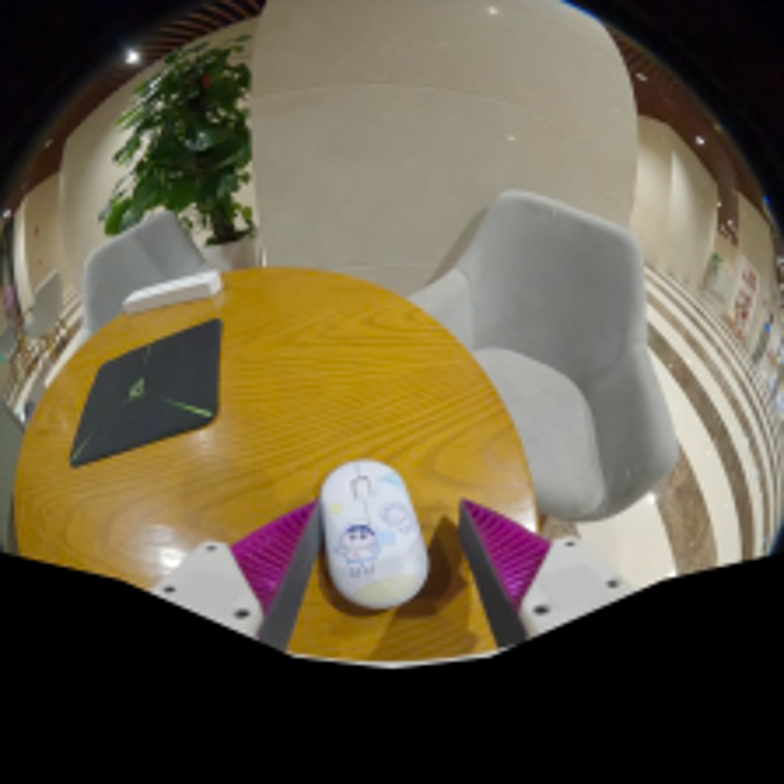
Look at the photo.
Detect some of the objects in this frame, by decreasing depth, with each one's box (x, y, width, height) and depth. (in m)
- grey chair: [410, 192, 269, 330]; 0.766 m
- white rectangular box: [122, 270, 98, 45]; 0.419 m

